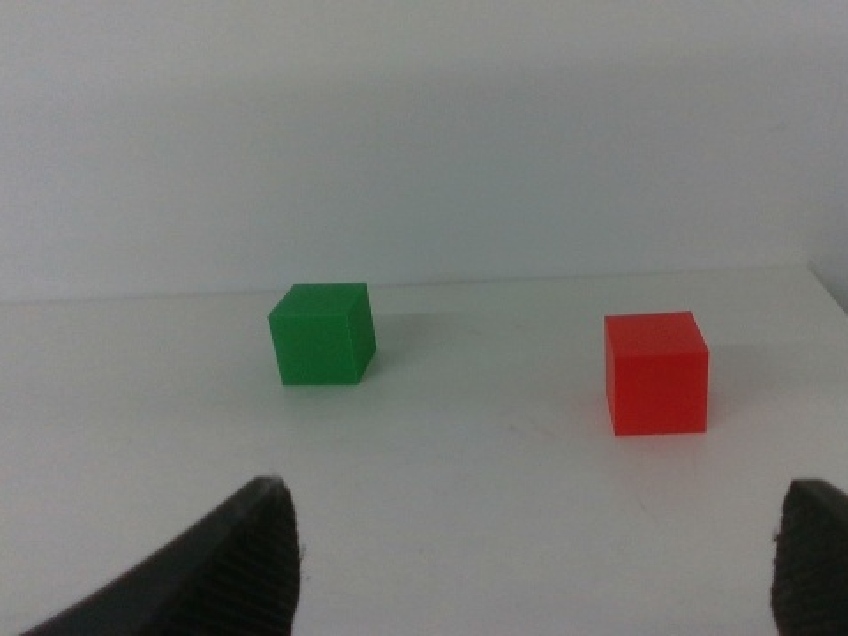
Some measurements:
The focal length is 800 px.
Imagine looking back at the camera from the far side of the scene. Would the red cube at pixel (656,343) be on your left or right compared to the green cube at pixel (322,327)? Left.
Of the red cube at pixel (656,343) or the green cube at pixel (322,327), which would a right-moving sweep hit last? The red cube.
